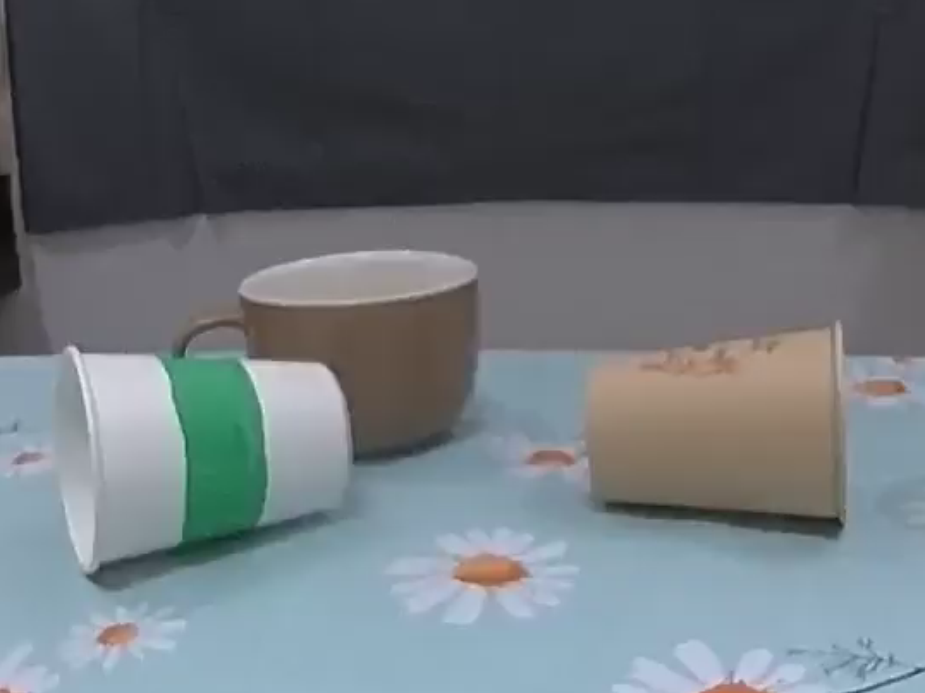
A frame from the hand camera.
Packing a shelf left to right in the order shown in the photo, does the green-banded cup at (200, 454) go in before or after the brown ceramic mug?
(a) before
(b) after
a
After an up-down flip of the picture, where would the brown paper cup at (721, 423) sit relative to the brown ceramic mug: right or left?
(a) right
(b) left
a
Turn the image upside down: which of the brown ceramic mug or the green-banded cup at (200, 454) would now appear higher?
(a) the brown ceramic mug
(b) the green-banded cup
b
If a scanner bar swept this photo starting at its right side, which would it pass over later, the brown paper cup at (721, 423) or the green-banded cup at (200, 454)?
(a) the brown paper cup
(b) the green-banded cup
b
